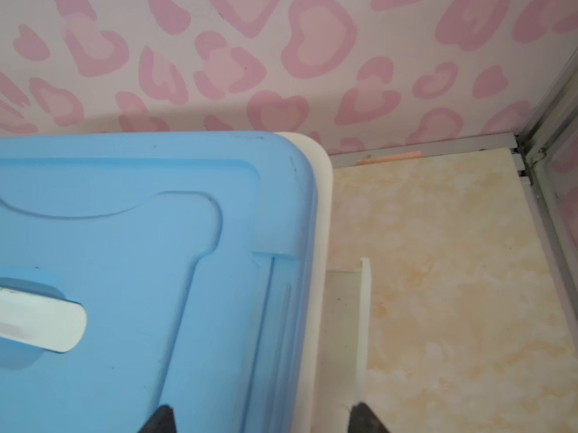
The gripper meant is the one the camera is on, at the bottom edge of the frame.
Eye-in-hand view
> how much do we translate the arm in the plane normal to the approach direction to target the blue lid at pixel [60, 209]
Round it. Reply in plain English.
Move the gripper 13 centimeters left and 3 centimeters up.
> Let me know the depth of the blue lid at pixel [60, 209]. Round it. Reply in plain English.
Close to 19 centimeters.
